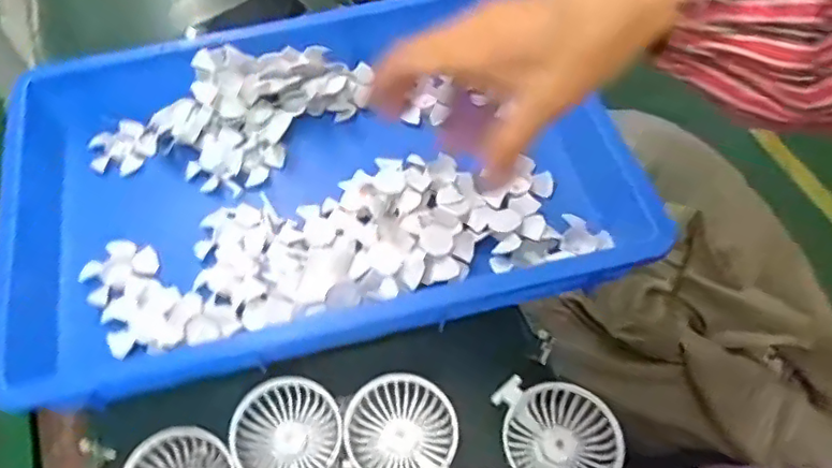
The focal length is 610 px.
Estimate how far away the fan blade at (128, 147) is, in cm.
67.9
